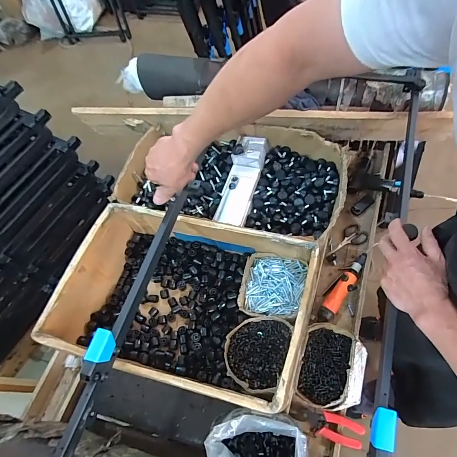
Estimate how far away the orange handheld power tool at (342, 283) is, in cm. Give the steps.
Edges: (366, 253), (319, 321)
Actual span parallel to the image plane ≈ 21.8 cm
Span in pixels = √((366 − 319)² + (321 − 253)²) = 83 px
Focal length ≈ 310 px
Depth = focal length × actual span / span in pixels = 310 × 21.8 / 83 = 81.4 cm
